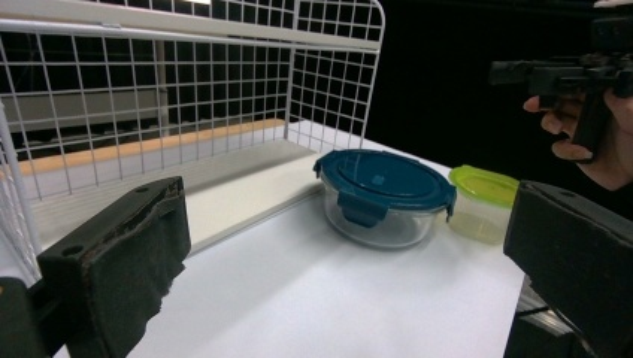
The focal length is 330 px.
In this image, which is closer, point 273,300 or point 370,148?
point 273,300

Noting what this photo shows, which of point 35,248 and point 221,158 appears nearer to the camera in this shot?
point 35,248

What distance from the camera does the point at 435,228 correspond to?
406 millimetres

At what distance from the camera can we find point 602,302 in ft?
0.230

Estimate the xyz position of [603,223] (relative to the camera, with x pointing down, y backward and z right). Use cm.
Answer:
(1.0, -7.3, 6.5)

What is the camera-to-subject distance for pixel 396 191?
337mm

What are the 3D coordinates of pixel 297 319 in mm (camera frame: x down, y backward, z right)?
(110, -253, -15)

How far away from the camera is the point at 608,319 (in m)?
0.069

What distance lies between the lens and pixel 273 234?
35.0cm

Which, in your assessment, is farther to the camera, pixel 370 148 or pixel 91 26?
pixel 370 148

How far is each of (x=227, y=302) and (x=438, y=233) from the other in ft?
0.860

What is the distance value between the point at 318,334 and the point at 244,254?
0.361 feet

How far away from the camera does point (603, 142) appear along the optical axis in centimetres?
33.5

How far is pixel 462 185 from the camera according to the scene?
37.7 centimetres

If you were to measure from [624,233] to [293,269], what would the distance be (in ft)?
0.859

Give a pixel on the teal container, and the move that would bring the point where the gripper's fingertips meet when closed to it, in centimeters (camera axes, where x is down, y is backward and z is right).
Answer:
[385,185], offset (-0.1, -23.6, 6.5)

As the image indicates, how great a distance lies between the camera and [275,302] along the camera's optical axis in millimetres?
266

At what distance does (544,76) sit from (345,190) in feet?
0.746
